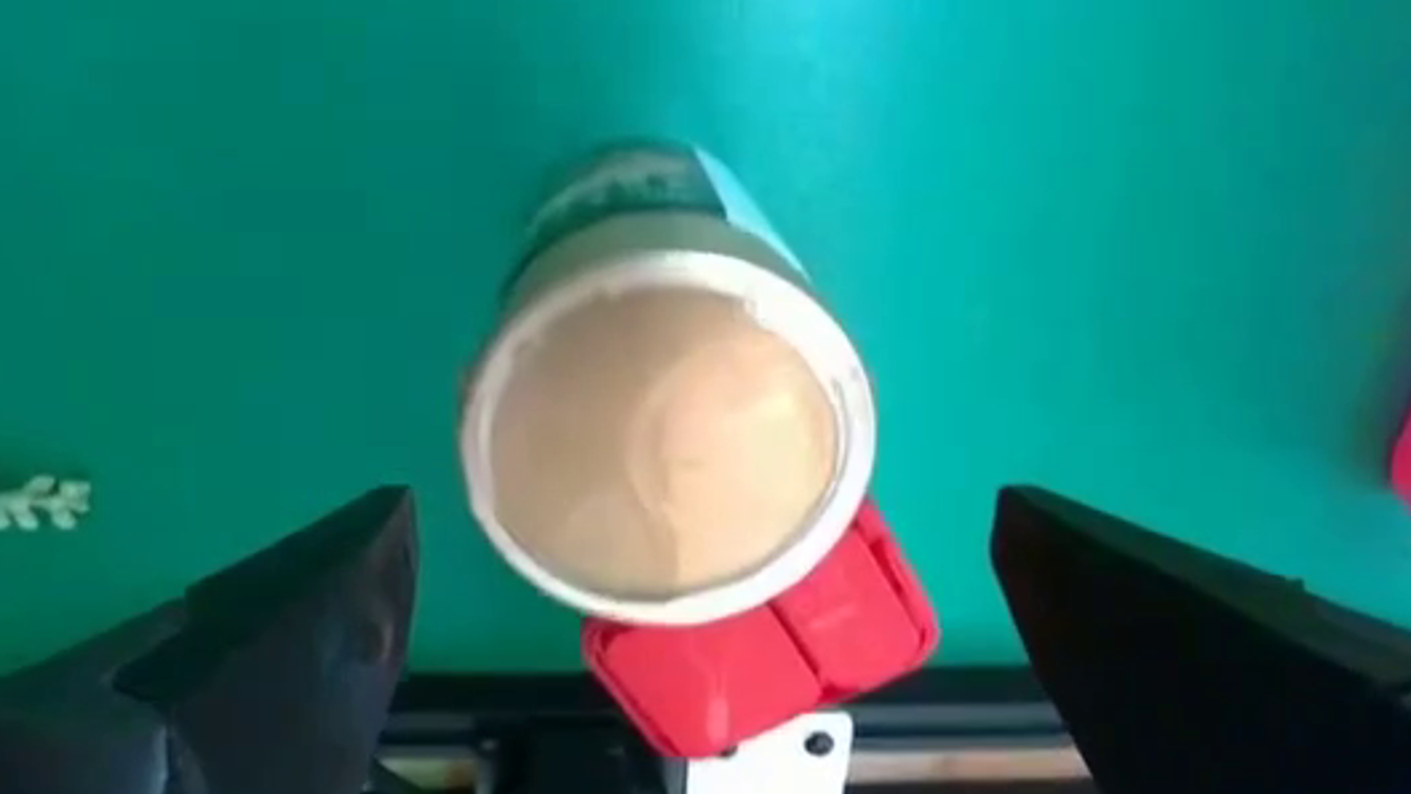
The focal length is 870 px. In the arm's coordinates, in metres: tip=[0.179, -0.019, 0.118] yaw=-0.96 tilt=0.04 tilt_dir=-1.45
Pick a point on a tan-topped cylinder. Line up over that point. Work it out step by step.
Tan-topped cylinder: pixel (664, 450)
Where the gripper would land: (709, 470)
Offset right in the image ≈ -0.006 m
Offset up in the image ≈ 0.003 m
Image right, in the arm's axes = (cos(yaw), sin(yaw)) = (cos(-0.96), sin(-0.96)) = (0.574, -0.819)
Image up, in the arm's axes = (-sin(yaw), cos(yaw)) = (0.819, 0.574)
Move = offset right · image right + offset up · image up = -0.006 · (0.574, -0.819) + 0.003 · (0.819, 0.574) = (-0.001, 0.007) m
Target = tip + move = (0.179, -0.019) + (-0.001, 0.007) = (0.178, -0.012) m
Length of the move = √((-0.001)² + 0.007²) = 0.007 m
Already lined up (within 0.02 m)? 0.007 < 0.02, so yes
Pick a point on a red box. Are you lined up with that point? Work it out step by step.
Red box: pixel (762, 645)
Where the gripper would land: (709, 470)
Offset right in the image ≈ 0.017 m
Offset up in the image ≈ -0.058 m
Image right, in the arm's axes = (cos(yaw), sin(yaw)) = (cos(-0.96), sin(-0.96)) = (0.574, -0.819)
Image up, in the arm's axes = (-sin(yaw), cos(yaw)) = (0.819, 0.574)
Move = offset right · image right + offset up · image up = 0.017 · (0.574, -0.819) + (-0.058) · (0.819, 0.574) = (-0.038, -0.047) m
Target = tip + move = (0.179, -0.019) + (-0.038, -0.047) = (0.141, -0.066) m
Length of the move = √((-0.038)² + (-0.047)²) = 0.060 m
Lined up (within 0.02 m)? 0.060 ≥ 0.02, so no
